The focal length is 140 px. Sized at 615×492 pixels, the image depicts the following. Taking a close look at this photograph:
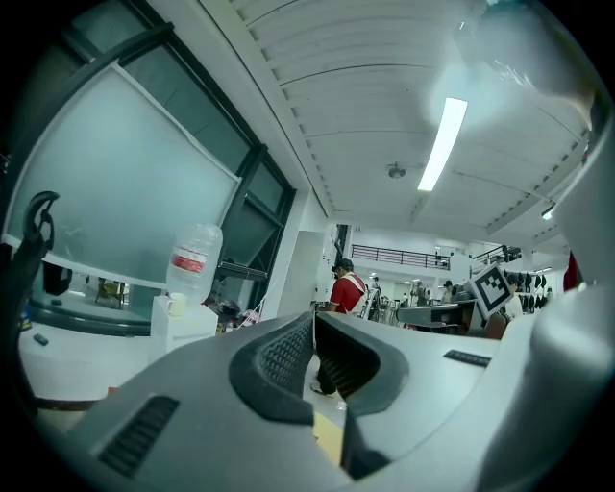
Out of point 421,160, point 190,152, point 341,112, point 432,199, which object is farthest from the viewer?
point 432,199

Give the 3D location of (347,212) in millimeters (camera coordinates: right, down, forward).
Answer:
(899, -714, 3312)

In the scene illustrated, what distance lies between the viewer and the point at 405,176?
1.823 m

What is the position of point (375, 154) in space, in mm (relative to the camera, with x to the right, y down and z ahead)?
(874, -1179, 1648)

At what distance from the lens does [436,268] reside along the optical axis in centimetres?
566.3

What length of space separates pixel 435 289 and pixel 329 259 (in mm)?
6915

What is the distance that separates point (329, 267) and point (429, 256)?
22.009ft

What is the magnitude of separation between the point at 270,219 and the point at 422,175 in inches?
78.10

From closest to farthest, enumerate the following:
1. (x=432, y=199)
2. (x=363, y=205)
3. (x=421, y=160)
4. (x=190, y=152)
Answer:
(x=190, y=152)
(x=421, y=160)
(x=432, y=199)
(x=363, y=205)

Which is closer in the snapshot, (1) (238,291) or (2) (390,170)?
(2) (390,170)

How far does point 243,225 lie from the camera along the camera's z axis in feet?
5.447

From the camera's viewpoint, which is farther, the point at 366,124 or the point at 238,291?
the point at 238,291

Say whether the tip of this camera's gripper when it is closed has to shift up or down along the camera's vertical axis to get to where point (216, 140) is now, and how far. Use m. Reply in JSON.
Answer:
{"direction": "up", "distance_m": 1.094}

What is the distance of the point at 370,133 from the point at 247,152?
4.908 ft

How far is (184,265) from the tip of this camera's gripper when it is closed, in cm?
79.5

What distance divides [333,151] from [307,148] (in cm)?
38.1

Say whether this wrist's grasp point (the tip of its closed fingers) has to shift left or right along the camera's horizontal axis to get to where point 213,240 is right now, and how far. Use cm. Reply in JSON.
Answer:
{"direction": "left", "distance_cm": 52.8}

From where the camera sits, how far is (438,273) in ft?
18.319

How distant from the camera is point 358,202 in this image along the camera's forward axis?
9.288 ft

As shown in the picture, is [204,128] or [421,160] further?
[421,160]

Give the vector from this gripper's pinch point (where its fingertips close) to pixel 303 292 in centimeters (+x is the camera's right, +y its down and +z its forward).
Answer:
(-8.5, 58.2, 168.7)

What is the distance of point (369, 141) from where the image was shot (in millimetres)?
1499

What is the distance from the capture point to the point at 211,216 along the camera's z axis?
1220 millimetres

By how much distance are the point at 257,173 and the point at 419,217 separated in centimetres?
303.6

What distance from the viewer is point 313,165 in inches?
83.72

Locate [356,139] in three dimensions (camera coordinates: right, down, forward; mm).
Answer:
(592, -1283, 1528)

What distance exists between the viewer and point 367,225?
3.073 m
